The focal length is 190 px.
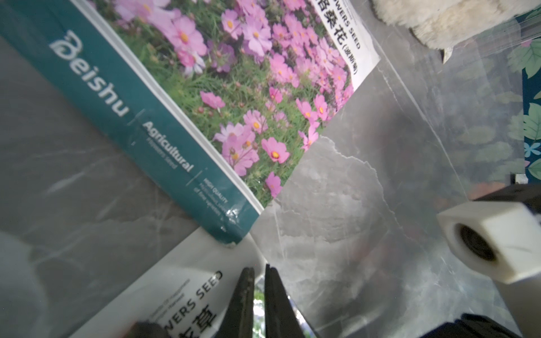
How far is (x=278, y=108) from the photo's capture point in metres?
0.09

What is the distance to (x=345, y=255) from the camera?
0.13 metres

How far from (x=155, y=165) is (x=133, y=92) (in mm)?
24

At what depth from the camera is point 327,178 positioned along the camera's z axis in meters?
0.12

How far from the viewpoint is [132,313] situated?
7.3 centimetres

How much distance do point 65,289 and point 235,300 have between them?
0.06m

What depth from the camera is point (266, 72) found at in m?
0.09

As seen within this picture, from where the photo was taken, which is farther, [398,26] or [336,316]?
[398,26]

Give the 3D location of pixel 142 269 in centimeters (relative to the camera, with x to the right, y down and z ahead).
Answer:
(-4.7, 3.7, 7.5)

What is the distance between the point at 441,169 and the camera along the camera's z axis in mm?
198

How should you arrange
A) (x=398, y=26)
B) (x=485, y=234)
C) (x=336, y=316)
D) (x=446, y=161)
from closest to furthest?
1. (x=485, y=234)
2. (x=336, y=316)
3. (x=398, y=26)
4. (x=446, y=161)

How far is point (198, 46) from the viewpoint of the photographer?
7.2 centimetres

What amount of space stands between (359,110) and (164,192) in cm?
13.5

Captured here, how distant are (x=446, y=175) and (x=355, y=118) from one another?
0.15 meters

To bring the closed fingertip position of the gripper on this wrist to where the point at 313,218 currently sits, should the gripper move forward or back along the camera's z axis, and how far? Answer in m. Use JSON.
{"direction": "forward", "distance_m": 0.021}

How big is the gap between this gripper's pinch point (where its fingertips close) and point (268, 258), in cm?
0.9

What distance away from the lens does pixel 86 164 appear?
0.07m

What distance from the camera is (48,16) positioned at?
53 mm

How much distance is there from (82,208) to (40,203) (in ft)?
0.04

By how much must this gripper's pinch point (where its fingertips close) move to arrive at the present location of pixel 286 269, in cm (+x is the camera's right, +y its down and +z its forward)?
(1.4, 0.2, 1.1)

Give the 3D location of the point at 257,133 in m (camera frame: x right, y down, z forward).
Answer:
(-0.002, -0.016, 0.087)

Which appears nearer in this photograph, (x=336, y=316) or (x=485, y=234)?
(x=485, y=234)

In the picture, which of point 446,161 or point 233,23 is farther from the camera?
point 446,161

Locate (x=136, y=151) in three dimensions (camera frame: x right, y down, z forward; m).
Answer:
(-0.046, -0.006, 0.070)

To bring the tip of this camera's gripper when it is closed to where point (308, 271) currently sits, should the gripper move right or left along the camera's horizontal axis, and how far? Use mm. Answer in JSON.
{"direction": "right", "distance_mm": 28}

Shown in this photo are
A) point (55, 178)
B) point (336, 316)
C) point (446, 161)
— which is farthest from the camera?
point (446, 161)
